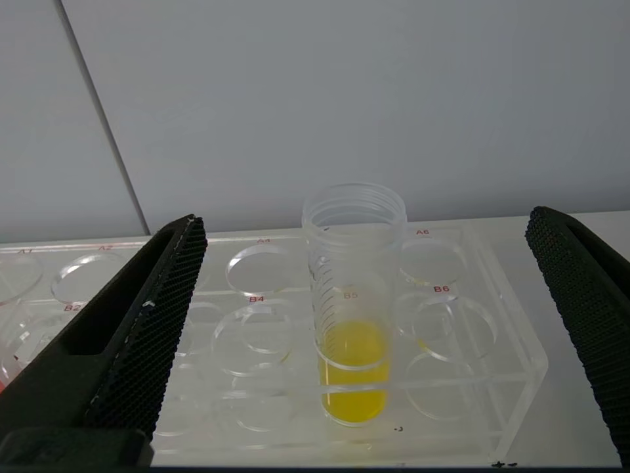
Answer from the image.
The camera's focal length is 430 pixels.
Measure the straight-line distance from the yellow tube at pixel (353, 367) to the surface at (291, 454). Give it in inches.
2.8 in
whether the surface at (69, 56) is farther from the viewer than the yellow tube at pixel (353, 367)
Yep
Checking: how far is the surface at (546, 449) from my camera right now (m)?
0.182 m
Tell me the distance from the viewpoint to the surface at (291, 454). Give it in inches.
7.4 in
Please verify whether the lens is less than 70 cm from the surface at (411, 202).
Yep
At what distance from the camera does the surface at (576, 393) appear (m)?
0.201 m
